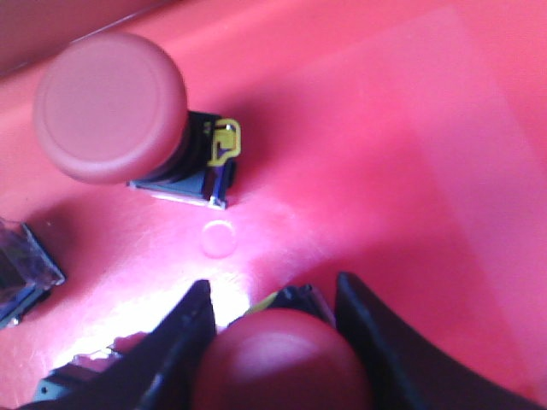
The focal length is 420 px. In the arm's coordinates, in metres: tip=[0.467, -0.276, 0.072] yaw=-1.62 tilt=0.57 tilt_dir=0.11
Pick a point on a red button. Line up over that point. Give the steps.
Red button: pixel (282, 359)
Spot straight below the gripper: (281, 310)
Gap right in the image ~ 0.003 m
Gap up in the image ~ -0.007 m
Image right, in the arm's axes = (cos(yaw), sin(yaw)) = (cos(-1.62), sin(-1.62)) = (-0.049, -0.999)
Image up, in the arm's axes = (-sin(yaw), cos(yaw)) = (0.999, -0.049)
Move = gap right * image right + gap up * image up = 0.003 * (-0.049, -0.999) + (-0.007) * (0.999, -0.049) = (-0.007, -0.003) m
Target = tip + move = (0.467, -0.276) + (-0.007, -0.003) = (0.460, -0.279) m
Length of the move = sqrt((-0.007)**2 + (-0.003)**2) = 0.008 m
Lined up before the move (within 0.02 m)? 0.008 < 0.02, so yes
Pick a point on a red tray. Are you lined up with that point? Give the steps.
Red tray: pixel (409, 128)
Spot straight below the gripper: (281, 310)
Gap right in the image ~ 0.048 m
Gap up in the image ~ 0.065 m
Image right, in the arm's axes = (cos(yaw), sin(yaw)) = (cos(-1.62), sin(-1.62)) = (-0.049, -0.999)
Image up, in the arm's axes = (-sin(yaw), cos(yaw)) = (0.999, -0.049)
Move = gap right * image right + gap up * image up = 0.048 * (-0.049, -0.999) + 0.065 * (0.999, -0.049) = (0.063, -0.051) m
Target = tip + move = (0.467, -0.276) + (0.063, -0.051) = (0.530, -0.327) m
Length of the move = sqrt(0.063**2 + (-0.051)**2) = 0.081 m
Lined up (within 0.02 m)? 0.081 >= 0.02, so no
